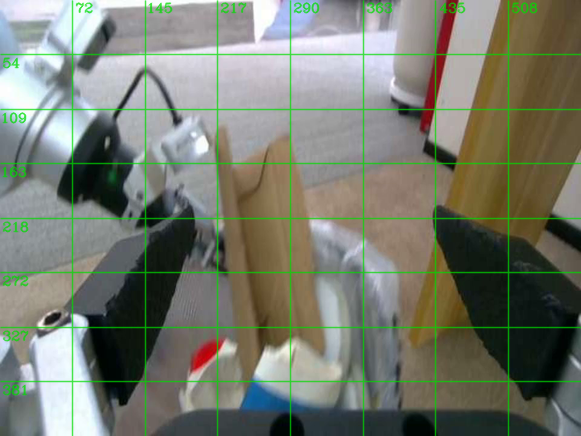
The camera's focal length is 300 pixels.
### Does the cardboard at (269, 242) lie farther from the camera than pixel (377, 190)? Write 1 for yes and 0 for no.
0

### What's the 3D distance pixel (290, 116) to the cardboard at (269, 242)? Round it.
55 inches

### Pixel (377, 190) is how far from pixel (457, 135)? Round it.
15 inches

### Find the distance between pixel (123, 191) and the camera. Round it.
9 inches

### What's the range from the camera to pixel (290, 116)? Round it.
63 inches

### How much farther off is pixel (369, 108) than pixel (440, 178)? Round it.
21 inches

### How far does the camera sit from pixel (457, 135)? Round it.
46 inches

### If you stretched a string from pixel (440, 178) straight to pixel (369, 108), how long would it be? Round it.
26 inches

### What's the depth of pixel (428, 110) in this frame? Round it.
56 inches

